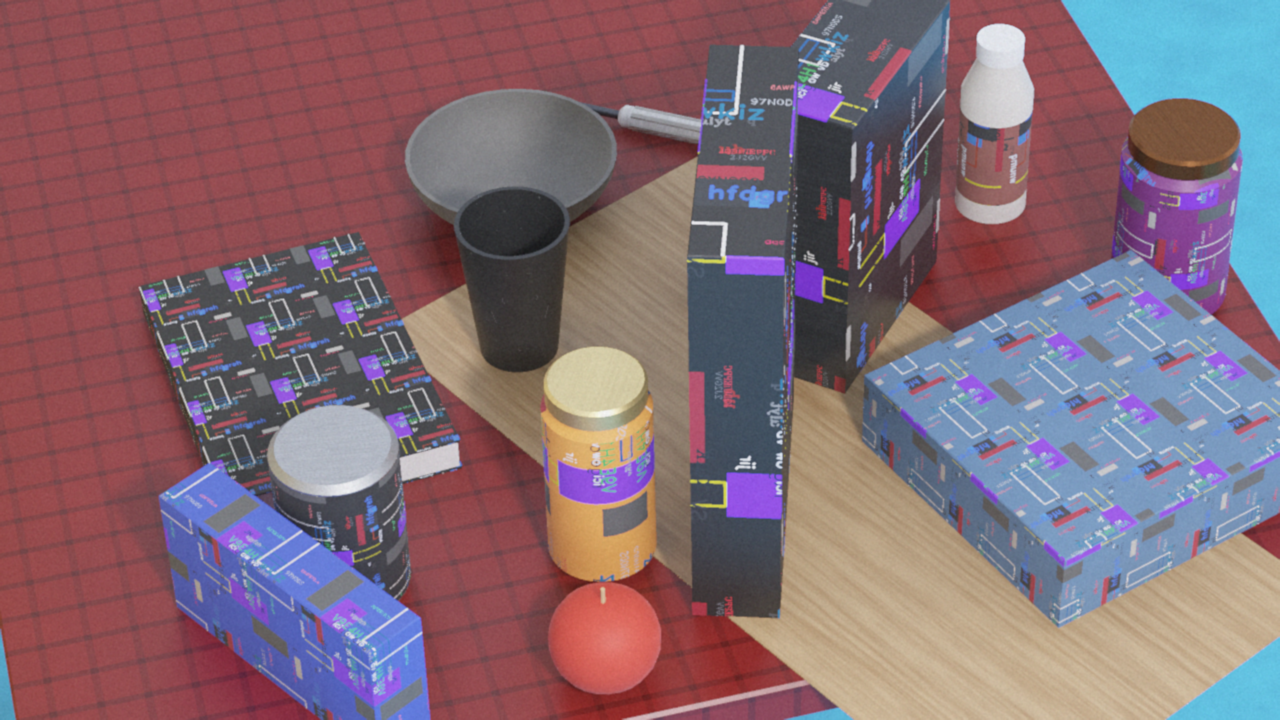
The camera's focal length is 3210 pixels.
Range to the box at pixel 742,329?
A) 1.71 metres
B) 0.48 metres
C) 3.23 metres
D) 0.90 metres
A)
What is the distance between the camera and the screwdriver at pixel 654,122?
A) 2.19 metres
B) 1.23 metres
A)
Of the bottle at pixel 994,129 and the can at pixel 345,489, which is a longer way from the camera?
A) the bottle
B) the can
A)
